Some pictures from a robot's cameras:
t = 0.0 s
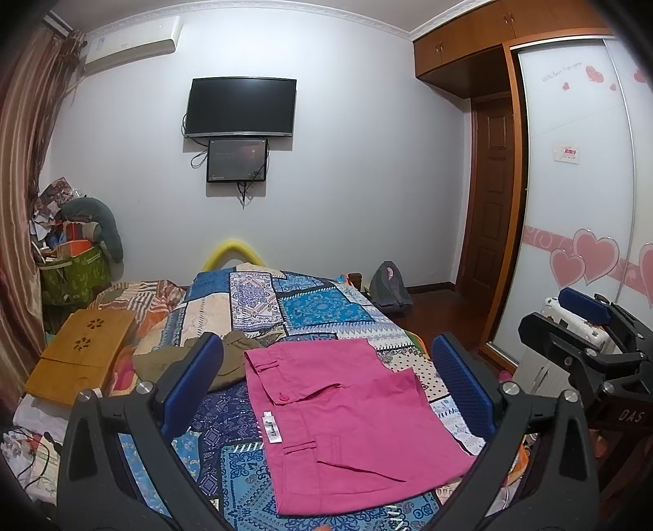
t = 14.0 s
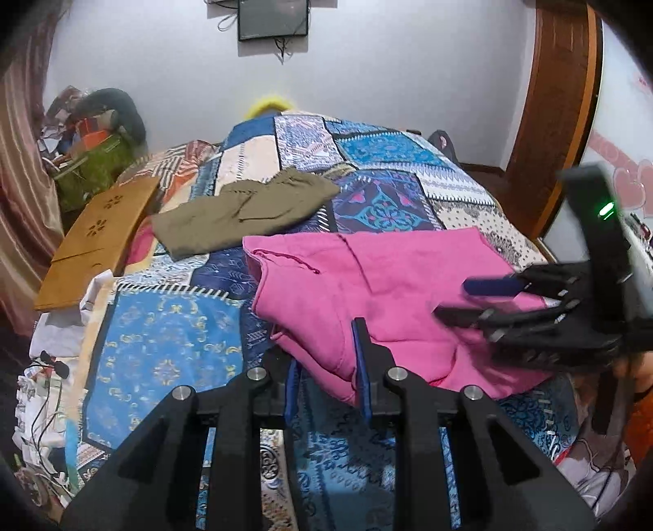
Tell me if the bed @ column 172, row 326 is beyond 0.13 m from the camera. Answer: yes
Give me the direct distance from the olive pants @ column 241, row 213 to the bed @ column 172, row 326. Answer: 0.252 m
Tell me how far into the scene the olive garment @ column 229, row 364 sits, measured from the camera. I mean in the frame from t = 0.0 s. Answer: 0.528 m
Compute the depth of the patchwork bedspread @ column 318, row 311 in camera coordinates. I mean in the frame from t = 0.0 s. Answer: 0.790 m
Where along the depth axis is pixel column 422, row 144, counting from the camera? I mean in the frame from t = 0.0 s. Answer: 1.914 m
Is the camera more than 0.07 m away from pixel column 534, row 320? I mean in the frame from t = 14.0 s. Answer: yes
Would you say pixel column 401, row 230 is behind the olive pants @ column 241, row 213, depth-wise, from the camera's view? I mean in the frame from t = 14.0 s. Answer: no
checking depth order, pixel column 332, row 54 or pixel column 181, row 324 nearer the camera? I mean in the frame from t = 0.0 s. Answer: pixel column 181, row 324
